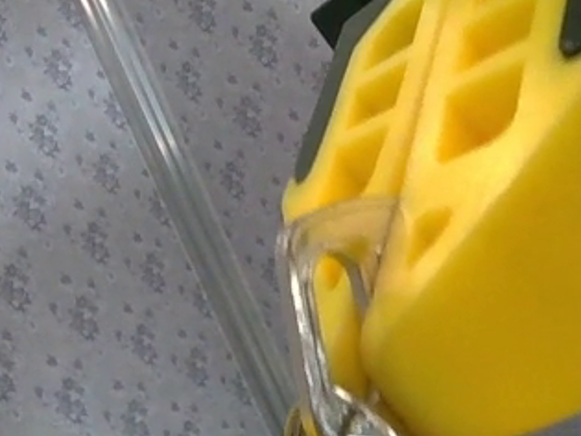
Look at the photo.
Which of these two is further from the camera: the spot at pixel (48, 150), the spot at pixel (469, 412)? spot at pixel (48, 150)
Which of these two is further from the camera: the spot at pixel (318, 361), the spot at pixel (59, 305)? spot at pixel (59, 305)
Which of these two is further from the camera: the spot at pixel (342, 237), the spot at pixel (142, 327)? spot at pixel (142, 327)
Checking: how far is the spot at pixel (318, 361) from the spot at pixel (107, 121), in centimetres? 84.8
At what distance from the camera does the spot at pixel (107, 121) appear, in centimetres? 87.4
How far is the spot at pixel (342, 237) away from the spot at pixel (59, 305), in centimetres? 73.9
I'd like to know the distance between the spot at pixel (48, 150) and the spot at pixel (469, 412). Use centimetres. 79.0
